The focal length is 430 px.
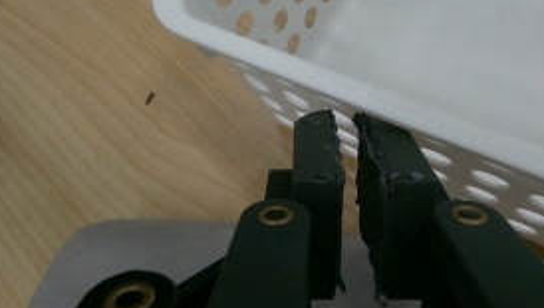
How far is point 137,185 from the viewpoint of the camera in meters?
0.186

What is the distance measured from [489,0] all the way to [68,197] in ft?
0.623

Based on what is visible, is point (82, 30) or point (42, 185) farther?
point (82, 30)

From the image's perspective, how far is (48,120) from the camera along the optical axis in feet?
0.701

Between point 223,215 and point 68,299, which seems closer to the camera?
point 68,299

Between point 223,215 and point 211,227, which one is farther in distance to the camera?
point 223,215

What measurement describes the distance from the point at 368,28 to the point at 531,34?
0.192 feet

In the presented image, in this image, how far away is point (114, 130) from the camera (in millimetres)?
200

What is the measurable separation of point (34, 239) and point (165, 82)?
8.5 cm

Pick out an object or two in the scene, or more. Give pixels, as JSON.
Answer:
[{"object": "white perforated basket", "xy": [219, 32]}]

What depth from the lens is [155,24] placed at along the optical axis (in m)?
0.216

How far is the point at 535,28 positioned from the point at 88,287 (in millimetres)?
171

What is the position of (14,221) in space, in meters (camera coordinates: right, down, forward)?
(-0.110, 0.028, 0.198)

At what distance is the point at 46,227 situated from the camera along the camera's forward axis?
0.630ft

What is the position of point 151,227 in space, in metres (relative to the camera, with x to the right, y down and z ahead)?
(-0.040, 0.024, 0.151)

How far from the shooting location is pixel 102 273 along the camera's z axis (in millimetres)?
141

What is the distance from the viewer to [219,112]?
187 mm

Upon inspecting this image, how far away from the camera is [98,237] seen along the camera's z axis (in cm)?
14.8
